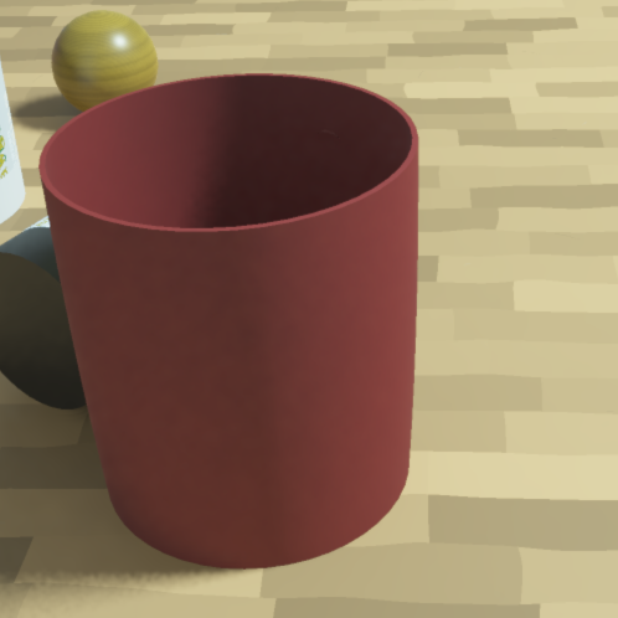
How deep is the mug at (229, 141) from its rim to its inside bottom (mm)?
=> 84 millimetres
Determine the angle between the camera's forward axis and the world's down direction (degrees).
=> 58 degrees
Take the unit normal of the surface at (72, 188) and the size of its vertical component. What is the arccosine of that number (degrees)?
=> 90 degrees
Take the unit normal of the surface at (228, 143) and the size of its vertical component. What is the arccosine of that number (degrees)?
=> 90 degrees
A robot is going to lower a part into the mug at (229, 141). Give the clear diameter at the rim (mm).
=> 77 millimetres
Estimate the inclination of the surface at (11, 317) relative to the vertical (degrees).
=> 0 degrees
